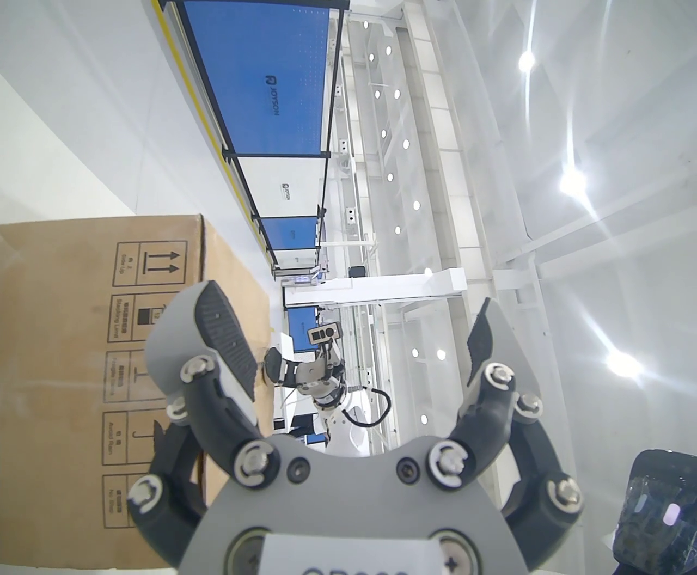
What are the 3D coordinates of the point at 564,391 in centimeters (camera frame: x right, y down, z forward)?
(308.3, 153.0, 366.6)

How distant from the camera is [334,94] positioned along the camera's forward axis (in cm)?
222.9

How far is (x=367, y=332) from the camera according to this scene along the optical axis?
758.1 cm

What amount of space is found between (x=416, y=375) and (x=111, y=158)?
23.309 feet

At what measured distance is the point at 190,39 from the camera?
5.435 ft

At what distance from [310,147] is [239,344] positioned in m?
3.119

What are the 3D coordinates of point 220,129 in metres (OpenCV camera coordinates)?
(-1.289, -1.525, 2.428)

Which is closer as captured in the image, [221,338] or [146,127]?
[221,338]

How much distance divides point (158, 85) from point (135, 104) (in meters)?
0.333

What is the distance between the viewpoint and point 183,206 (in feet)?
5.925

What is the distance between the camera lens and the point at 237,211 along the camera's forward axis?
321.8 cm

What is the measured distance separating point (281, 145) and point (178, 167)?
49.19 inches

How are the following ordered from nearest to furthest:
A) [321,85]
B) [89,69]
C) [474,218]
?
[89,69]
[321,85]
[474,218]

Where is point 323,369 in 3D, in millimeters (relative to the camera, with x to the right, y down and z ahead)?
(-52, 139, 440)

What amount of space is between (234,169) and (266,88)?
1202 millimetres

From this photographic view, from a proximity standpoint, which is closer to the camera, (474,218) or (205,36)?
(205,36)

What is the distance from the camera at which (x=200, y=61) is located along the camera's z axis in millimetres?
1805

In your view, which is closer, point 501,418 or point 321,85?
point 501,418

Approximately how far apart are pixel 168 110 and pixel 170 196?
557 millimetres

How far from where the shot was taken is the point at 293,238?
4.735m

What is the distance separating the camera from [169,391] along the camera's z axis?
0.076m

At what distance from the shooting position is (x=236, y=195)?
313.6cm

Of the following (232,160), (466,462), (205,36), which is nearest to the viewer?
(466,462)
